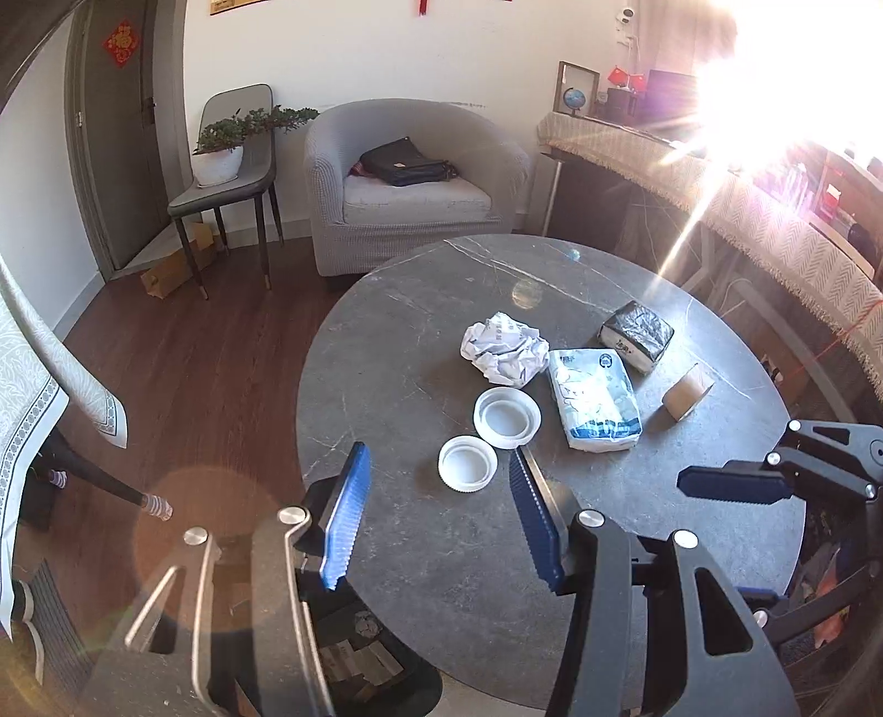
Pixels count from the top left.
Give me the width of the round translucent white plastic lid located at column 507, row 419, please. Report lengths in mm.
about 42 millimetres

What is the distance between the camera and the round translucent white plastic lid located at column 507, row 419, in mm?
about 206 millimetres

